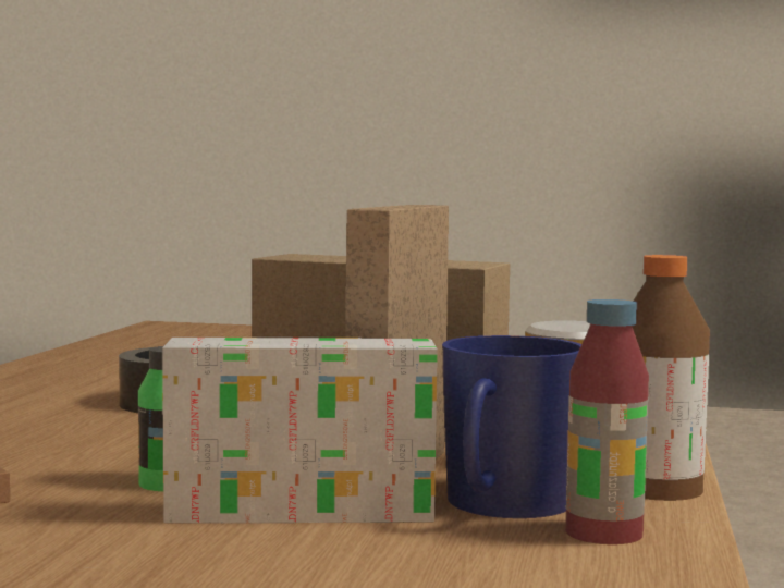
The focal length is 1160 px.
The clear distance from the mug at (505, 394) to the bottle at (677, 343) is 3 centimetres.
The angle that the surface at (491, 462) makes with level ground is 87 degrees.
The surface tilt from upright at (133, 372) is 0 degrees.
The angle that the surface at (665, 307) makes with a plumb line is 30 degrees.
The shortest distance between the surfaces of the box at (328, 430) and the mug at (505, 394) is 1 centimetre.
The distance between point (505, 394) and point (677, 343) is 13 centimetres.
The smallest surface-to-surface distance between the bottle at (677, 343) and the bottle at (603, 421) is 6 centimetres.
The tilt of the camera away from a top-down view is 84 degrees.
